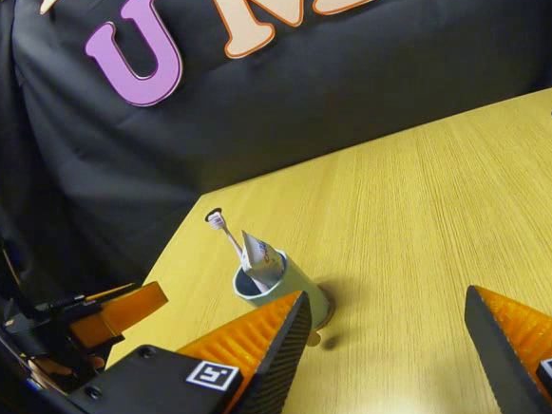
If I'm looking through this camera, how far away is the point at (545,211)?
Answer: 25.0 centimetres
From the camera's point of view, is the point at (414,166) or the point at (425,298) farther away?
Answer: The point at (414,166)
Measure how much further back the point at (263,28) is relative to the point at (508,365).
Answer: 45.7 centimetres
How far does the point at (289,101) lie from the point of view of this shot?
Answer: 63.2 centimetres
